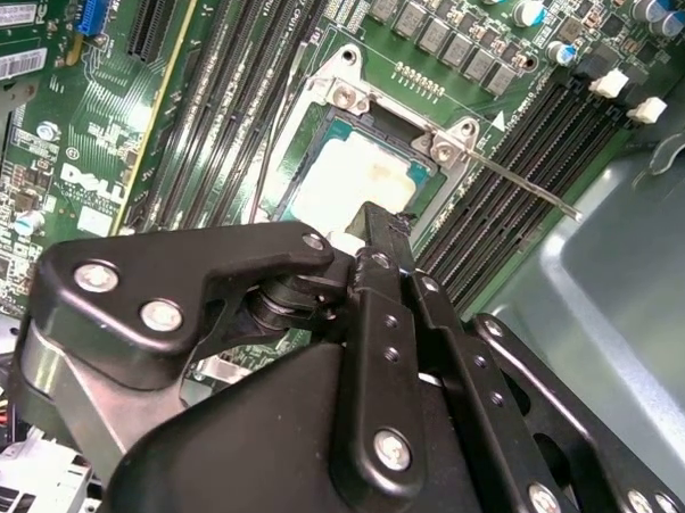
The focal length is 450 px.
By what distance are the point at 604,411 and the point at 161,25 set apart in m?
0.20

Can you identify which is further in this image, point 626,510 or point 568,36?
point 568,36

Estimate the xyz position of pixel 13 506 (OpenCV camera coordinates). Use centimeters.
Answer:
(-16.2, 12.3, 22.0)

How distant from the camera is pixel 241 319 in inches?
4.14

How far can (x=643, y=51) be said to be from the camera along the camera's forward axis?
16.9 centimetres

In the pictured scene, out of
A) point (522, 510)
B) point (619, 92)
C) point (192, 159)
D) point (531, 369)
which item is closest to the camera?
point (522, 510)

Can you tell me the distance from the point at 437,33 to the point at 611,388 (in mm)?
137

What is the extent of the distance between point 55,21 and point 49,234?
10.3cm

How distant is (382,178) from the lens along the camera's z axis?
185 mm

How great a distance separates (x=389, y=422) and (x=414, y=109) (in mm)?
141

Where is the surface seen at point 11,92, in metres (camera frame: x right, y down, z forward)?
(-0.103, -0.051, 0.140)

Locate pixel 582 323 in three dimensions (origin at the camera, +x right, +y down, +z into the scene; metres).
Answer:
(0.093, 0.026, 0.173)

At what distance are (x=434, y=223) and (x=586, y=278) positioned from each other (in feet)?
0.22

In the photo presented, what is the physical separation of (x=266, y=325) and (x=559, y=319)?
132 mm

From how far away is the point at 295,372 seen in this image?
0.08 meters

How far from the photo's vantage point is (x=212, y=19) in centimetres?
15.7

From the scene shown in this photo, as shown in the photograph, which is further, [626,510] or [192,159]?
[192,159]

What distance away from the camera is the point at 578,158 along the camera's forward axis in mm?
186

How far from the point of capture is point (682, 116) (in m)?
0.17

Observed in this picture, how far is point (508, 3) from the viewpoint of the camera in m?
0.16

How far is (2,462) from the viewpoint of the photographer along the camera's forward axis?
232mm

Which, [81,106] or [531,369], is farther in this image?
[81,106]

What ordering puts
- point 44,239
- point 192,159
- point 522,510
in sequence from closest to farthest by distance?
point 522,510 → point 192,159 → point 44,239
